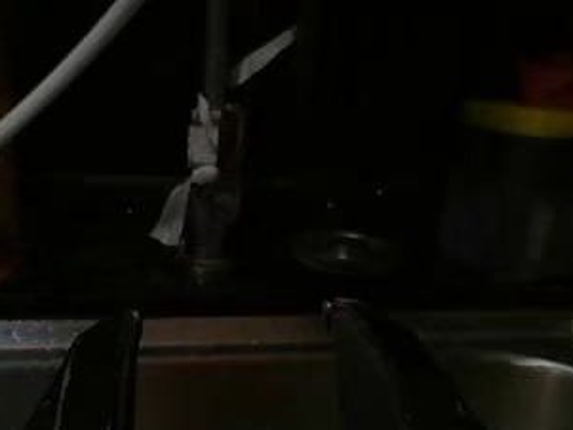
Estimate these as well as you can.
Comparing how far the spot at (6, 356) and the spot at (387, 379) are from the camera, the nearer is the spot at (387, 379).
Measured from the camera, the spot at (71, 425) is 7.4 cm away.
The distance from the camera to the spot at (168, 392) is 45.5 cm.
The depth of the spot at (183, 276) is 49.9 cm.
Looking through the camera, the spot at (257, 402) is about 47.2 cm away.
Measured in 3D, the distance from the spot at (6, 356) to the spot at (183, 276) is 12.5 cm.
